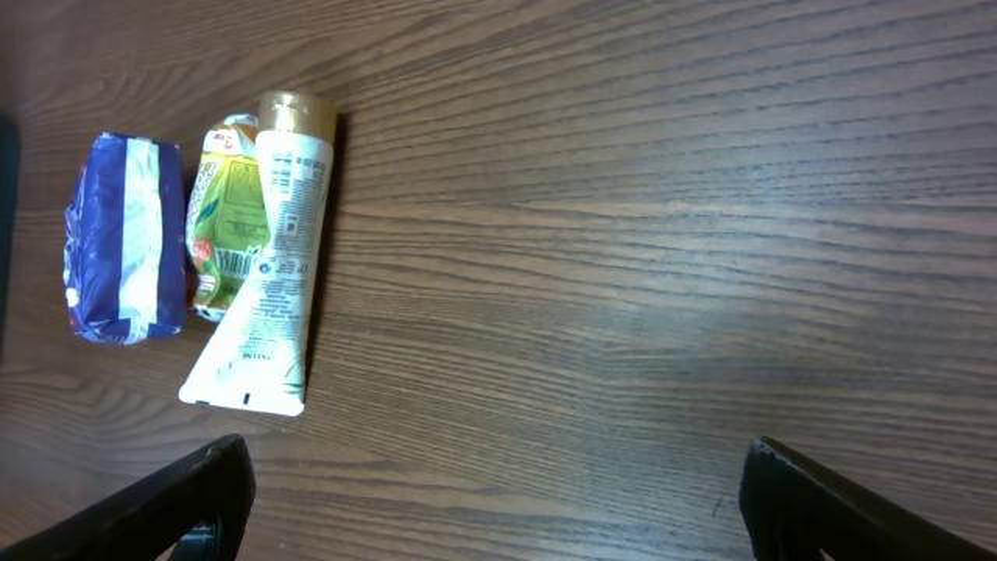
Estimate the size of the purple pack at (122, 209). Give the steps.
Real span ≈ 13.3 cm
Endpoints: (121, 135), (126, 343)
Span in the image = sqrt((126 - 121)^2 + (343 - 135)^2) = 208 px
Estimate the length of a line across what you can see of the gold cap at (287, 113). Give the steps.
Real span ≈ 4.7 cm
Endpoints: (259, 108), (335, 122)
Span in the image = sqrt((335 - 259)^2 + (122 - 108)^2) = 77 px
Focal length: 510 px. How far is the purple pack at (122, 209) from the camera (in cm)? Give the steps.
Depth = focal length * real span / span in the image = 510 * 13.3 / 208 = 32.6 cm
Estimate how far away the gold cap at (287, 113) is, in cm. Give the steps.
Depth = focal length * real span / span in the image = 510 * 4.7 / 77 = 31.1 cm
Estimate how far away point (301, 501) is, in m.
0.35
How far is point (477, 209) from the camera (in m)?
0.30
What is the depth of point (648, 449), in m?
0.26
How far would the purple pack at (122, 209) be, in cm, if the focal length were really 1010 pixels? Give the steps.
Depth = focal length * real span / span in the image = 1010 * 13.3 / 208 = 64.6 cm
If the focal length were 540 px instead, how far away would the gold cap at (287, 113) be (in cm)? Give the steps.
Depth = focal length * real span / span in the image = 540 * 4.7 / 77 = 33.0 cm
